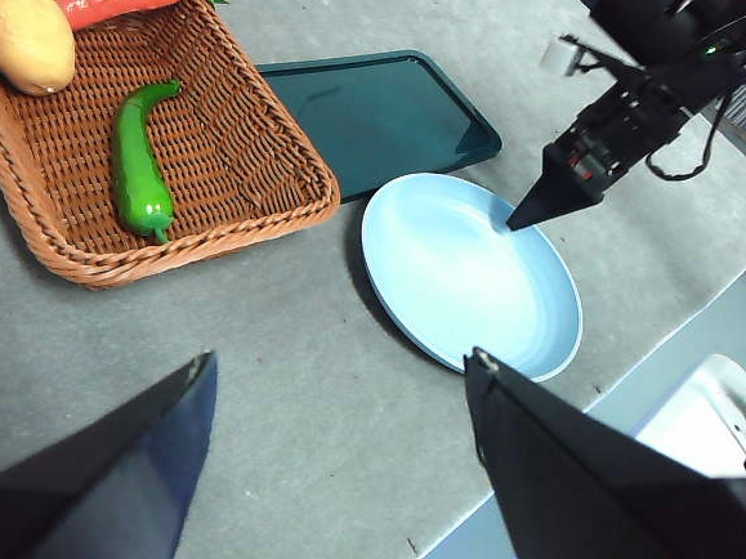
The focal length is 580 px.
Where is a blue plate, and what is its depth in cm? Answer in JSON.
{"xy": [468, 276], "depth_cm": 48.7}
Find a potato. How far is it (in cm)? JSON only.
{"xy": [10, 27], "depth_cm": 35.7}
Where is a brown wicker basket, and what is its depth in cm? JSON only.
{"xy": [257, 107], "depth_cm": 42.7}
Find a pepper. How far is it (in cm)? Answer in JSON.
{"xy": [139, 166], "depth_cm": 36.7}
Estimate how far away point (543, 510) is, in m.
0.10
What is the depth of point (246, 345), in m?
0.37
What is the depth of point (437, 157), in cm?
56.4
